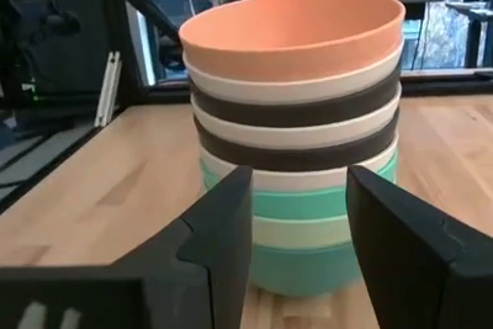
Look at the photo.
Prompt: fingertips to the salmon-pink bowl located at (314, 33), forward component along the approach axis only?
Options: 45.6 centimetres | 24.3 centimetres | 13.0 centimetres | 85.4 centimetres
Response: 24.3 centimetres

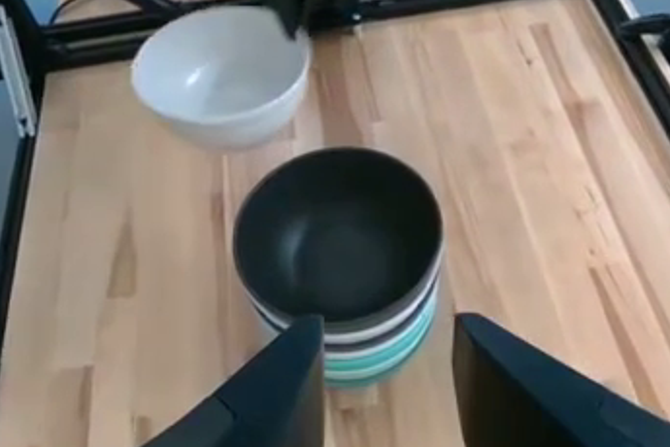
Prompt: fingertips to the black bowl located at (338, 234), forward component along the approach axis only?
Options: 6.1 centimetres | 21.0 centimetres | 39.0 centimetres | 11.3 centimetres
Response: 39.0 centimetres

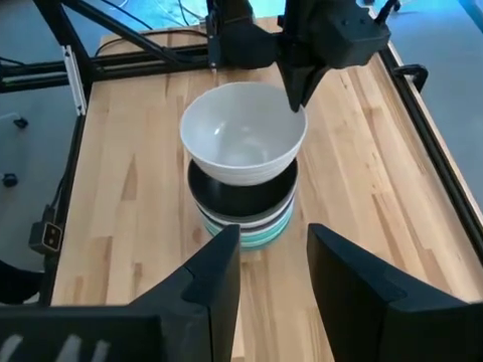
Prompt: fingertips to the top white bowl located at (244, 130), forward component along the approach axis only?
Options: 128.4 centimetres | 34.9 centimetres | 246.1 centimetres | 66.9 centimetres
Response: 34.9 centimetres

